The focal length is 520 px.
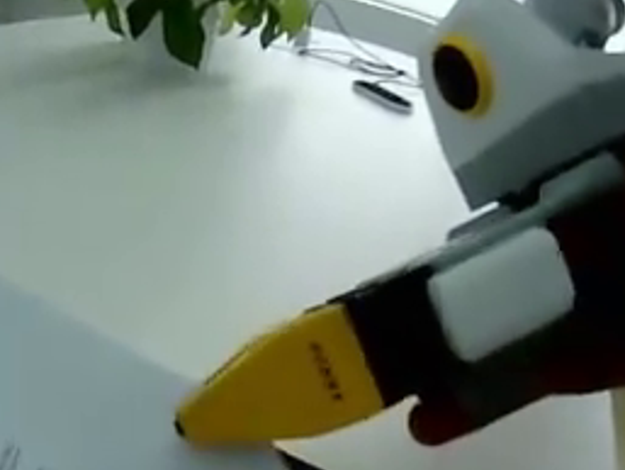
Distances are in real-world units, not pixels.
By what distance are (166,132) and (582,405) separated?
0.418m

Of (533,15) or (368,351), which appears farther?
(533,15)

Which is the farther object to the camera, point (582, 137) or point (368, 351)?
point (582, 137)

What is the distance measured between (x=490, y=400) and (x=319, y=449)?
0.094 m

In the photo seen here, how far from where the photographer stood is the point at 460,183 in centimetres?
18.9

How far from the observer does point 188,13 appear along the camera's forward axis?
0.599 metres

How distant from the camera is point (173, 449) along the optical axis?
164 mm

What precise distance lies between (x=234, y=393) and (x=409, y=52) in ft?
7.388

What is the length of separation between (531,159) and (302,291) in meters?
0.176

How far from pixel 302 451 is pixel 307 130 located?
0.432 m

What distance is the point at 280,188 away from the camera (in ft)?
1.370

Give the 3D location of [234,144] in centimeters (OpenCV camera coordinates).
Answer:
(-7.1, -8.7, 48.4)

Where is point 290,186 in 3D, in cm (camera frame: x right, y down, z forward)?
(-1.7, -4.0, 42.5)

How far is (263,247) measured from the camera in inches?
13.00

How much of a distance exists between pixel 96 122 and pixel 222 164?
145 mm

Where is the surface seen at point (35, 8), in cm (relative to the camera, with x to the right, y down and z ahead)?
(-145.5, -137.6, 242.7)

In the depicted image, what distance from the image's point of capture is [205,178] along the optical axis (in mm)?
400

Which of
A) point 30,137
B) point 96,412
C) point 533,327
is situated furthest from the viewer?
point 30,137

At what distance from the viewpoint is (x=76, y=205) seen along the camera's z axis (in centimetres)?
31.9

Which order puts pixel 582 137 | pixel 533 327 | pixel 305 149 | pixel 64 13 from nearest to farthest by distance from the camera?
1. pixel 533 327
2. pixel 582 137
3. pixel 305 149
4. pixel 64 13

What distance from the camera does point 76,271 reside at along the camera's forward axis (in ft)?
0.850

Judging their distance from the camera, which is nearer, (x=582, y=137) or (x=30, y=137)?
(x=582, y=137)

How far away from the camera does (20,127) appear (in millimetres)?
425
